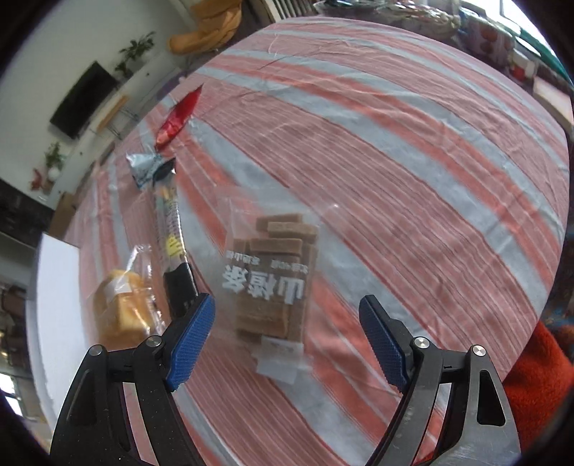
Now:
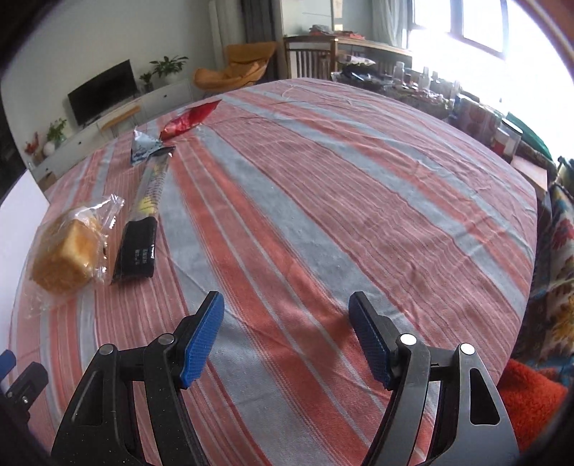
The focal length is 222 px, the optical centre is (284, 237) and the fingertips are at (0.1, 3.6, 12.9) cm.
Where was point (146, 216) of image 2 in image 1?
[178, 263]
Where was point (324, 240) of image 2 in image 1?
[353, 262]
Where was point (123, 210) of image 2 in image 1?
[152, 250]
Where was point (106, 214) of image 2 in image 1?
[140, 266]
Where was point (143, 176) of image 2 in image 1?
[157, 209]
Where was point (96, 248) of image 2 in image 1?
[147, 305]
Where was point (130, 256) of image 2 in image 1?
[181, 310]
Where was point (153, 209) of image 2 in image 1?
[182, 252]
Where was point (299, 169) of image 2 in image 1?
[313, 165]
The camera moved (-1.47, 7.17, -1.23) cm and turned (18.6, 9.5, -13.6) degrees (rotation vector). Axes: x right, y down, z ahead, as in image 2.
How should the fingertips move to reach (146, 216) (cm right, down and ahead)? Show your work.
Same point in image 1: (178, 263)
Lens distortion: large, but it mostly cancels out here
With the camera's turn undone = (178, 263) rotated by (-18.6, -9.5, 13.6) degrees = (104, 311)
Shift in y = 311 - 216 = 95 px
Pixels from centre = 311 - 237 = 74 px
Depth = (focal length × move down - pixels from centre × move ahead) / shift = (222 × 7.17 - 74 × (-1.23)) / 95 = (1591.74 - (-91.02)) / 95 = 1682.76 / 95 = 17.7 cm
Right of the camera ≈ -12.8 cm
Down from the camera ≈ -2.0 cm
Offset = (right, down, depth) - fingertips = (-12.8, -2.0, 17.7) - (0.1, 3.6, 12.9) = (-12.9, -5.6, 4.8) cm
If I closed now, would that point be between the fingertips? no
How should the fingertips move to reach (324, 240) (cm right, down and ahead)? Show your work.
Same point in image 1: (353, 262)
Lens distortion: small
With the camera's turn undone = (353, 262) rotated by (-18.6, -9.5, 13.6) degrees = (302, 351)
Shift in y = 351 - 240 = 111 px
Pixels from centre = 351 - 237 = 114 px
Depth = (focal length × move down - pixels from centre × move ahead) / shift = (222 × 7.17 - 114 × (-1.23)) / 111 = (1591.74 - (-140.22)) / 111 = 1731.96 / 111 = 15.6 cm
Right of the camera = (x - centre x) × depth / focal length = (324 - 284) × 15.6 / 222 = 2.8 cm
Down from the camera = (y - centre y) × depth / focal length = (240 - 237) × 15.6 / 222 = 0.2 cm
Offset = (right, down, depth) - fingertips = (2.8, 0.2, 15.6) - (0.1, 3.6, 12.9) = (2.7, -3.4, 2.7) cm
If I closed now, would that point be between the fingertips? no
